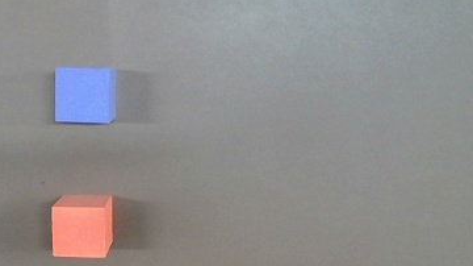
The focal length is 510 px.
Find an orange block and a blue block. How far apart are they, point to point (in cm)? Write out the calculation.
Orange block: at (83, 219), depth ≈ 58.3 cm
Blue block: at (86, 91), depth ≈ 56.0 cm
Offset in the image plane ≈ 14.4 cm
Depth offset = 58.3 - 56.0 = 2.3 cm
Total distance = √(offset in the image plane² + depth offset²) = √(14.4² + 2.3²) = 14.6 cm
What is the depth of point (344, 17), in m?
0.593
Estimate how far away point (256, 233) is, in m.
0.639
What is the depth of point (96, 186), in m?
0.640
